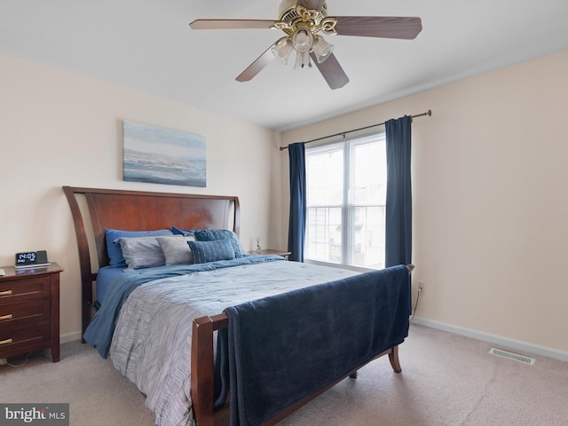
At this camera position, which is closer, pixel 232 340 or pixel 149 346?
pixel 232 340

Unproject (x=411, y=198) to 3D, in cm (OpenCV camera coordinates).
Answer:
(144, -17, 336)

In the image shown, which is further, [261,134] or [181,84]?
[261,134]

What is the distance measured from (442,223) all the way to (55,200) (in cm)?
394

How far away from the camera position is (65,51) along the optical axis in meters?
2.56

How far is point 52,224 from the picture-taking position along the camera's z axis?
2.84 meters

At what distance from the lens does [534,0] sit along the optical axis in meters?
1.93

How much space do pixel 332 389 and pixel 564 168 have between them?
8.72 feet

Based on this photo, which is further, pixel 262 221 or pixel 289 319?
pixel 262 221

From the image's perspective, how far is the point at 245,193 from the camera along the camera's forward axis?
4.48m

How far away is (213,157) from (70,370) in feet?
9.03

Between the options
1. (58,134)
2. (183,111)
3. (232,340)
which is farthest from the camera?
(183,111)

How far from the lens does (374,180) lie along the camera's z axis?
3.80 metres

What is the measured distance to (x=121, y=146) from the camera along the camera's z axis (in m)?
3.27

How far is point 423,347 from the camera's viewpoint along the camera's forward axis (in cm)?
279

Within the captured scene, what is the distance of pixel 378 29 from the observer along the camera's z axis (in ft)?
5.56

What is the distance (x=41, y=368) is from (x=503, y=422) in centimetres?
329

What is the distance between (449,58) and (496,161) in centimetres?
108

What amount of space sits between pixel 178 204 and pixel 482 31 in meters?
3.39

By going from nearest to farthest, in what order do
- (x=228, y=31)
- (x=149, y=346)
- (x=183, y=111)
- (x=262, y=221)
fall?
(x=149, y=346) → (x=228, y=31) → (x=183, y=111) → (x=262, y=221)

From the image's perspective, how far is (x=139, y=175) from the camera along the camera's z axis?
3.37m

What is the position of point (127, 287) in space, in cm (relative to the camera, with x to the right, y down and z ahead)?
(-117, 55, 222)

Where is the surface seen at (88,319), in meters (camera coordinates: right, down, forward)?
(-1.93, 1.06, 2.93)
